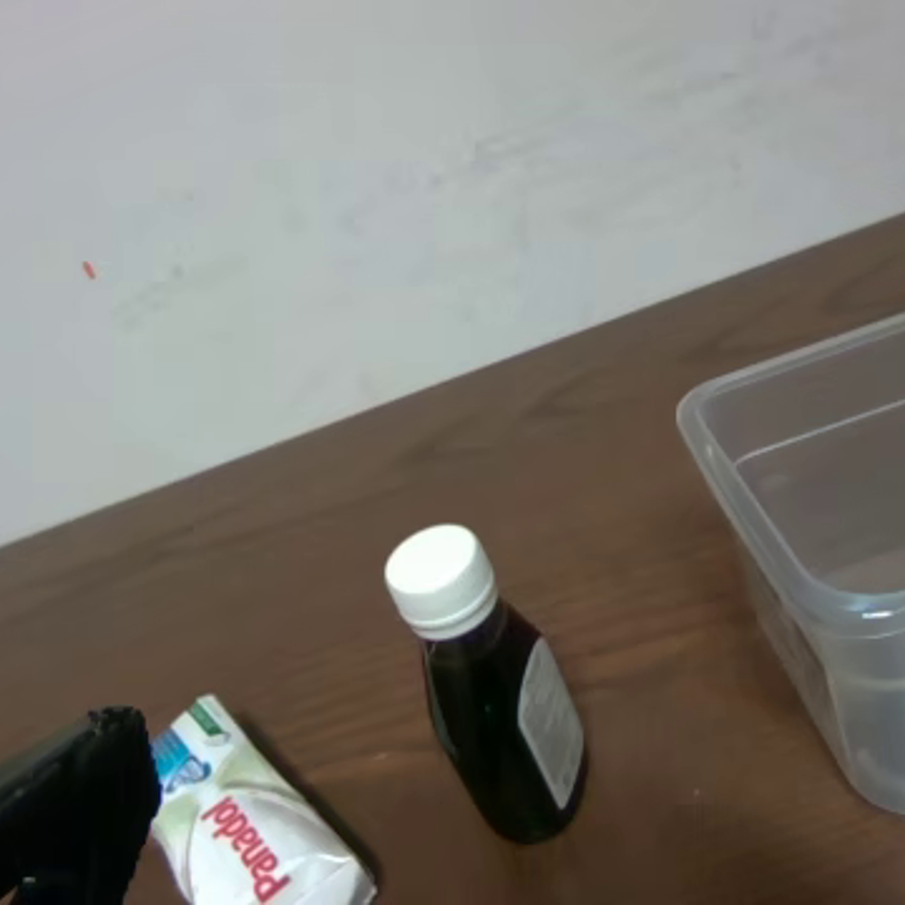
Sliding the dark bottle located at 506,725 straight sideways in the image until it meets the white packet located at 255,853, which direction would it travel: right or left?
left
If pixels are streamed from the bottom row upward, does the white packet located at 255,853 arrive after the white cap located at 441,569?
no
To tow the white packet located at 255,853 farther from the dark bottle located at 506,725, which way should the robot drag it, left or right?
left
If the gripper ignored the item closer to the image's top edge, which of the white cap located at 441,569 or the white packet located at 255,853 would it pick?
the white packet
